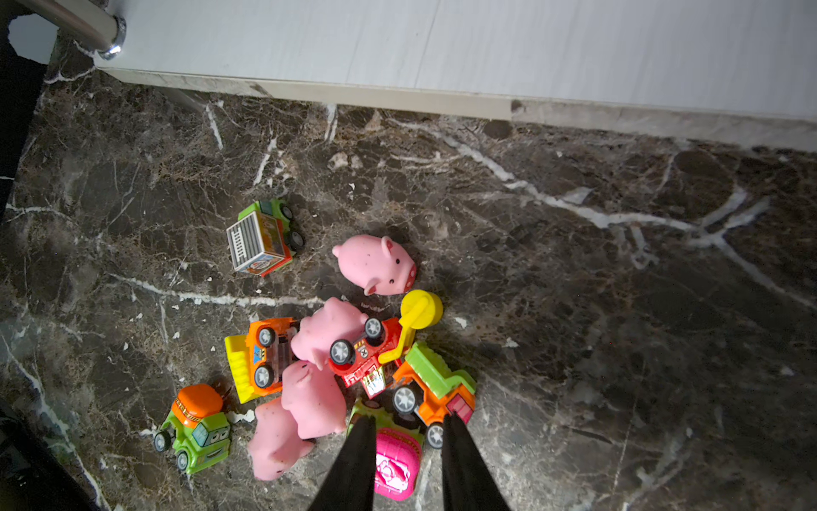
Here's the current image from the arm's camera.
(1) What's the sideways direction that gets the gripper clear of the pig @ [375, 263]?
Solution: Right.
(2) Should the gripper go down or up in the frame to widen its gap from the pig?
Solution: Down.
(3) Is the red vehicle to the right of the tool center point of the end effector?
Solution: No.
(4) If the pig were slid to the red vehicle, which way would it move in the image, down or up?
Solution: Down.
